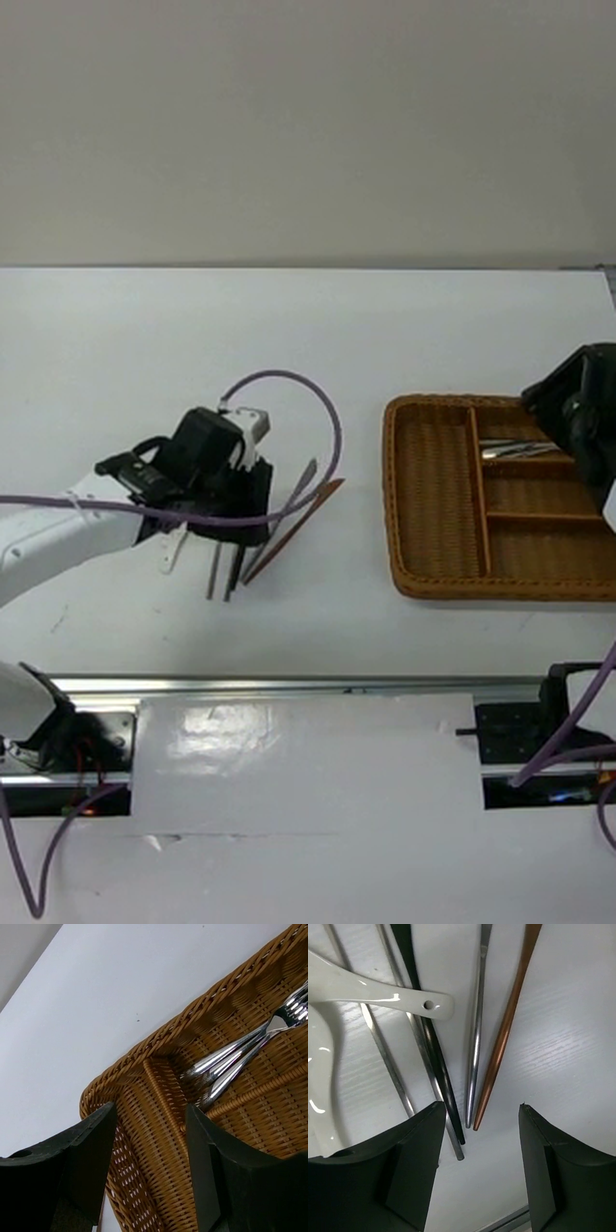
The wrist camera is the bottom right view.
(1) What's the approach-axis offset to the copper chopstick at (503, 1033) from the fingertips in cm? Number only.
Solution: 7.0
(2) gripper axis vs the copper chopstick at (503, 1033): inside 3 cm?
Solution: Yes
